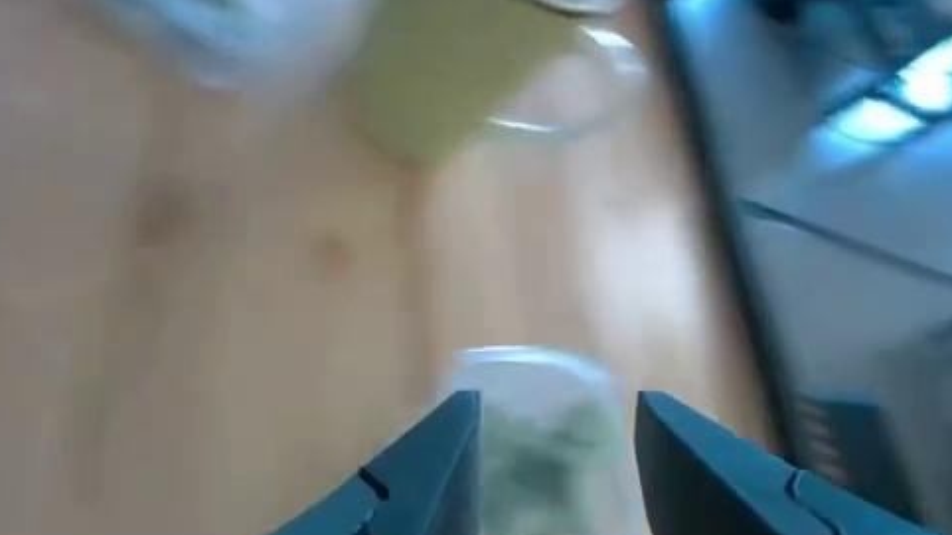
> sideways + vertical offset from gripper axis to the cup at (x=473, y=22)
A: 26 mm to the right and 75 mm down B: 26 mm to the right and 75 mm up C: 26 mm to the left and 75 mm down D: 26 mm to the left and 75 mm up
D
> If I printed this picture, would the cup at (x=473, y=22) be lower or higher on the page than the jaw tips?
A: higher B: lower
A
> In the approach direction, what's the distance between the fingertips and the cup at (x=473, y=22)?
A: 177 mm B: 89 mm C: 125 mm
A
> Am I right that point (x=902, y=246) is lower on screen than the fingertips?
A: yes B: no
B
